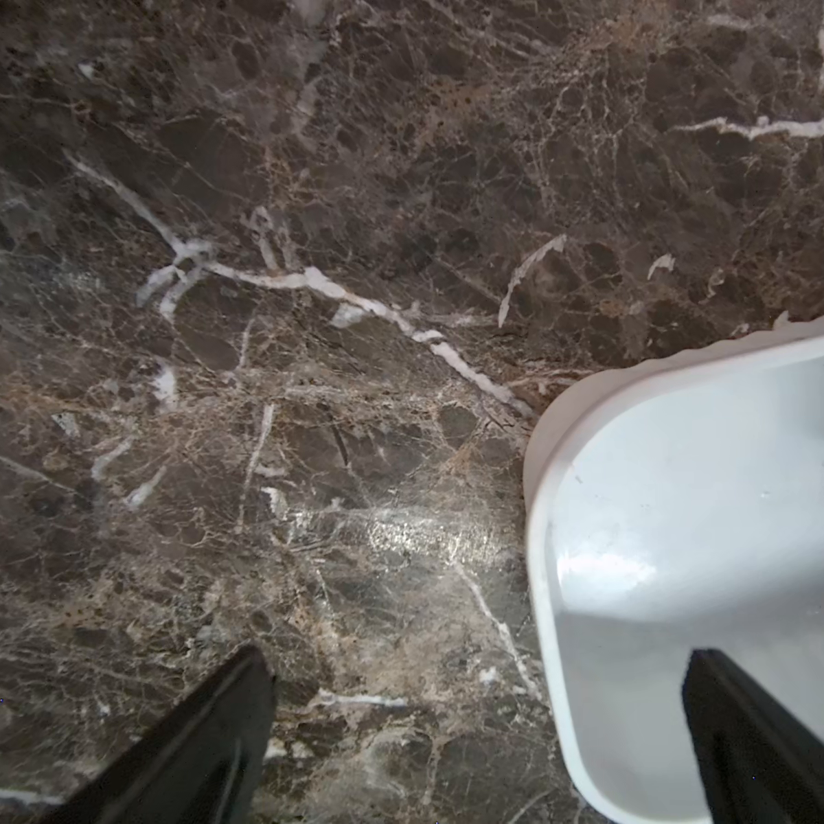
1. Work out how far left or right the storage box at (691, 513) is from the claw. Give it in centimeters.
9.8 cm right, approximately.
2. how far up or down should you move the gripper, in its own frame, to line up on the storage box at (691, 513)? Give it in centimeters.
It's 4.7 cm down in the gripper's frame.
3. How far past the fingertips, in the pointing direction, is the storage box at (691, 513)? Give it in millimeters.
Roughly 108 mm.
